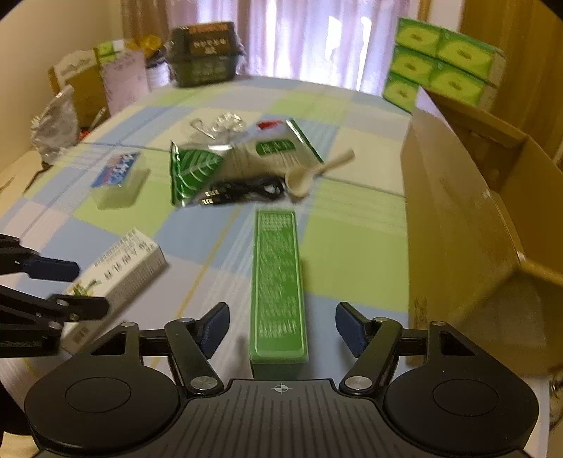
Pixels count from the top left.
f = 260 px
> Quick sanity check: the surface at 181,169 more than 18 cm out from the camera?
yes
> What depth would a depth sensor at the camera report for the surface at 125,430?
3.6 cm
> Distance, the surface at 463,82 to the surface at 329,276?
50.6 cm
> Distance of the surface at 463,82 from the lens?
36.4 cm
> which one closer to camera, the surface at 309,39 or the surface at 329,276?
the surface at 329,276
> What distance is the surface at 342,195 from the camera at?
30.3 cm
> Find the distance between the surface at 415,321 and the camera.
18.2 cm
> What distance separates the surface at 342,195 from the surface at 309,39?
136.9 cm
